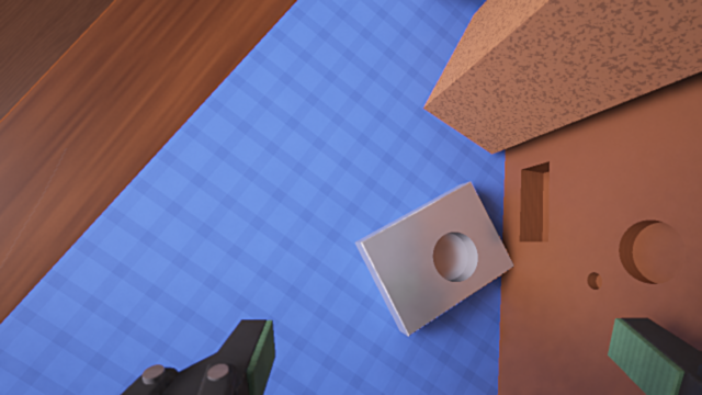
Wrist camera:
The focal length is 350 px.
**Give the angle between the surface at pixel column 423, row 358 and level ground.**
Around 0 degrees

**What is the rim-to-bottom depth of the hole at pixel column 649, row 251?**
Around 0.7 centimeters

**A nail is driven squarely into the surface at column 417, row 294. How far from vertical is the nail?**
Around 0 degrees

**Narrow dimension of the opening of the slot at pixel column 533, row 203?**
Around 2.0 centimeters

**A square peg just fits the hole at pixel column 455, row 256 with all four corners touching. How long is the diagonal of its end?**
Around 2.5 centimeters

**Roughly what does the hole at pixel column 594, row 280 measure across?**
Around 0.7 centimeters

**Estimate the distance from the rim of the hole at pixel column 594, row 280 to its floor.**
Around 0.5 centimeters

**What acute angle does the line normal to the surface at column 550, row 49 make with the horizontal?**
Around 0 degrees

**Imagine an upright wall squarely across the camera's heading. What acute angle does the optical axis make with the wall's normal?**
Around 74 degrees

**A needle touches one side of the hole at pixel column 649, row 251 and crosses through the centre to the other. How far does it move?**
Around 2.2 centimeters

